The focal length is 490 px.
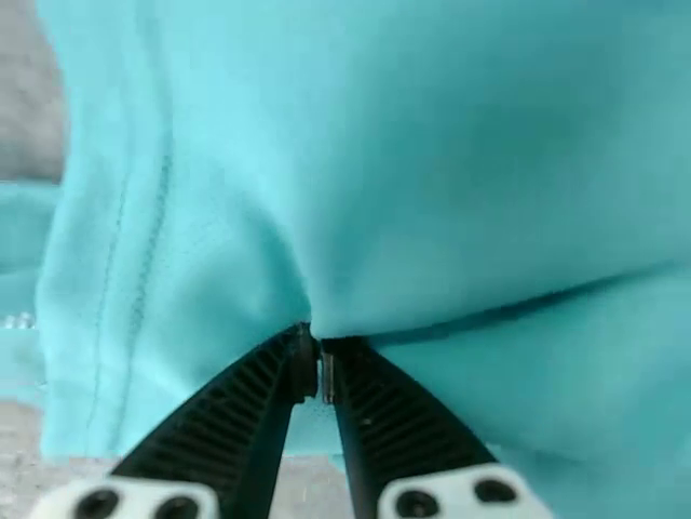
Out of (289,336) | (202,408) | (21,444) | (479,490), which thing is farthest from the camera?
(21,444)

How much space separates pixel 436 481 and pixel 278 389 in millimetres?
41

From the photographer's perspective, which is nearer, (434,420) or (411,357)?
(434,420)

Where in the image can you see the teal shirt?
(432,194)

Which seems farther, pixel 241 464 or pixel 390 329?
pixel 390 329

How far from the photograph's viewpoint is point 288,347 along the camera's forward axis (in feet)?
0.39

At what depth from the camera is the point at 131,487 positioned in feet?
0.25

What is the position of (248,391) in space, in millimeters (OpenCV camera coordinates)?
(-17, 28, 101)

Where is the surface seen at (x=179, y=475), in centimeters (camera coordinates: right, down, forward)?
(-2.5, 3.6, 8.1)

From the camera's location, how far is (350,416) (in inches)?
3.76

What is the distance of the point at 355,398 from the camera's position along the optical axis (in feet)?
0.33

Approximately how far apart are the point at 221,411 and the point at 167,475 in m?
0.02

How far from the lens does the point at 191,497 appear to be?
0.07 m

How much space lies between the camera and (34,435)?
16.0 centimetres

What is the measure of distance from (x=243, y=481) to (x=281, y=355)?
37mm

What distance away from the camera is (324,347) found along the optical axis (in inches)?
4.78

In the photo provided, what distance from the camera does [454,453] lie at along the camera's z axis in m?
0.09
